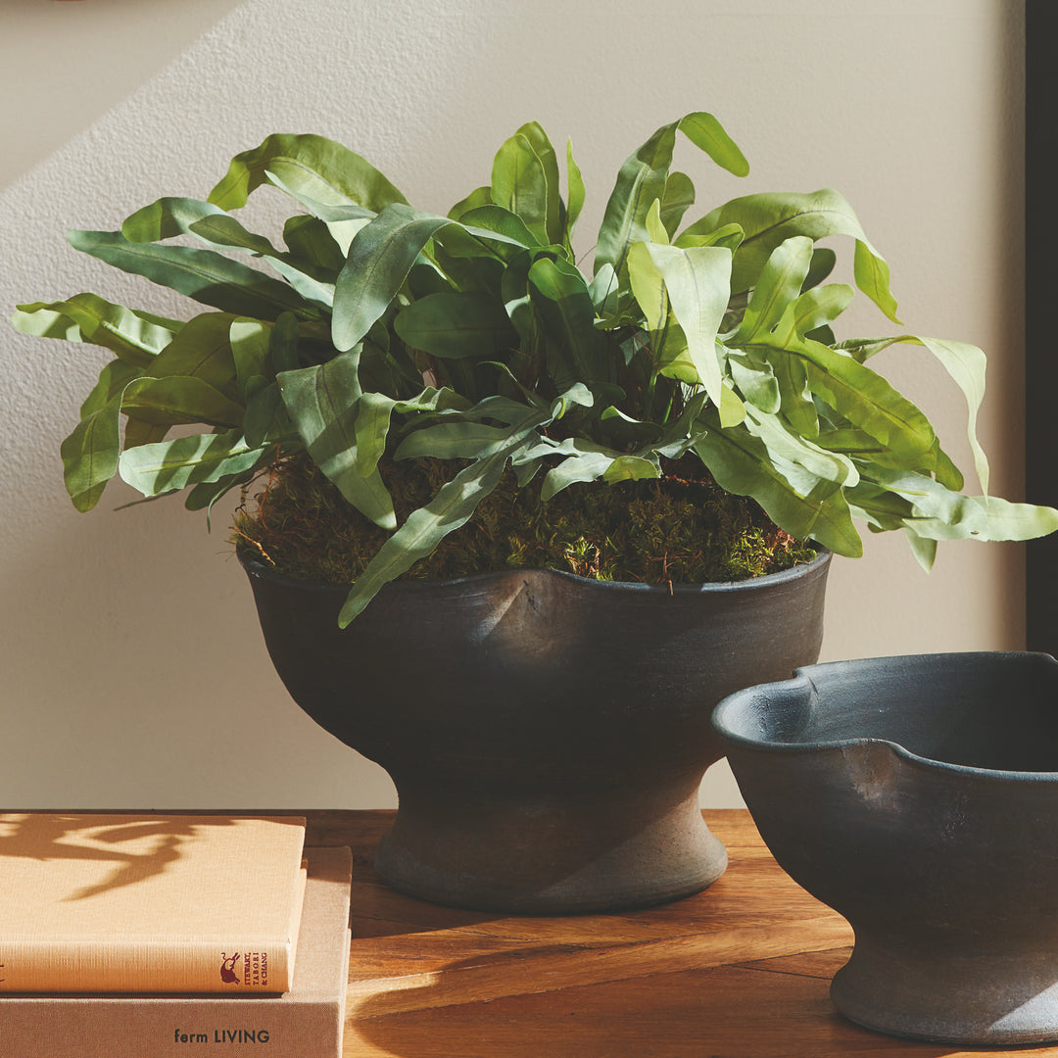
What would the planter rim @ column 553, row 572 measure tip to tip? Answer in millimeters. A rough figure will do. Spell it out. two hundred ninety millimetres
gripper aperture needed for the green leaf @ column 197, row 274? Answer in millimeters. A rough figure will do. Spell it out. twenty-five millimetres
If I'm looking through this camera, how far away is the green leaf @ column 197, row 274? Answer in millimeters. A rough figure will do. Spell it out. nine hundred ten millimetres
